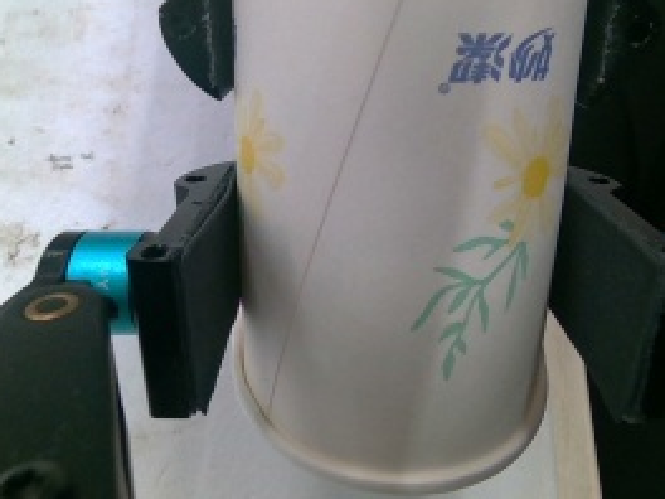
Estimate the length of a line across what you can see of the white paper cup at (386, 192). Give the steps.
Real size ≈ 4.3 cm
Edge pixels: (240, 192), (560, 192)
Size in the image = 560 − 240 = 320 px
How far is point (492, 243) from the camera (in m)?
0.068
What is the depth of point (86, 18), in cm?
21.0
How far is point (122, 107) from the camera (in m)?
0.199
